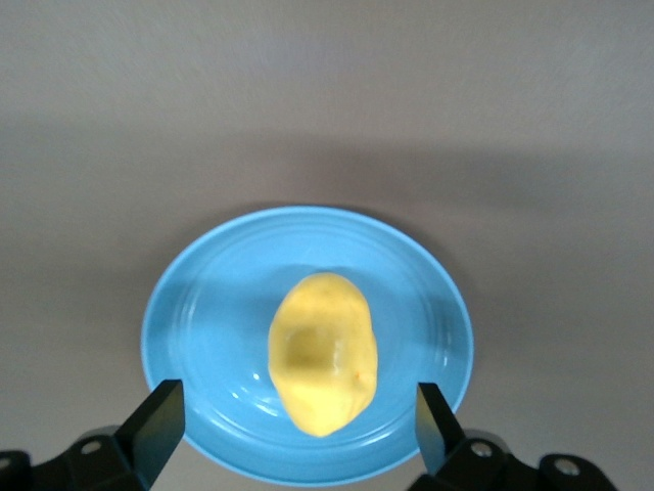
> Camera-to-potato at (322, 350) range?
0.199 metres
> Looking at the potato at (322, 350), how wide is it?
0.058 metres
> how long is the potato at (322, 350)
0.087 metres
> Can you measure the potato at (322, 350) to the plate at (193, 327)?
0.094 metres
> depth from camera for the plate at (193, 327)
0.247 metres
